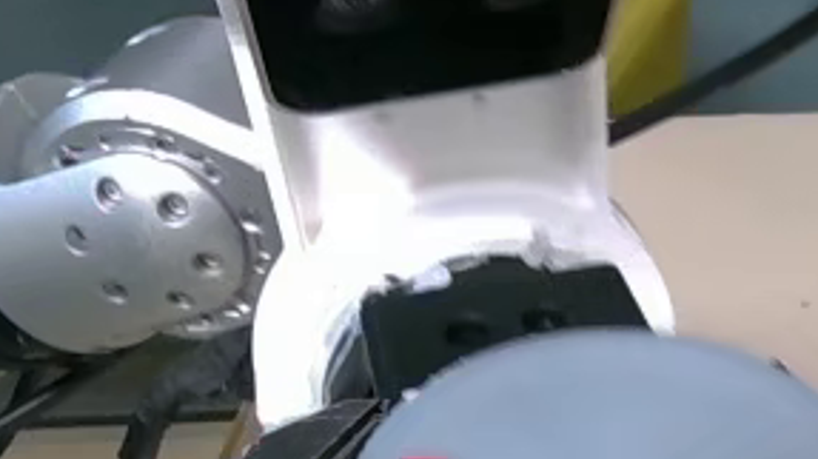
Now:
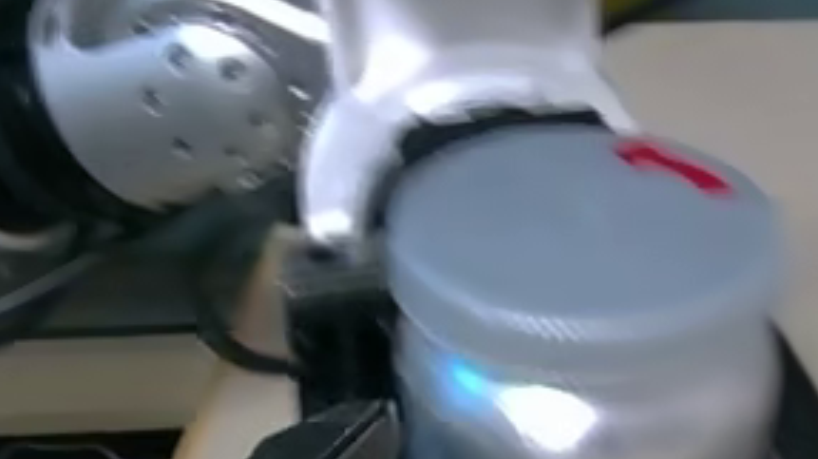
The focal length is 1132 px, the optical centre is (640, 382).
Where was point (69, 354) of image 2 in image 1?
[80, 444]
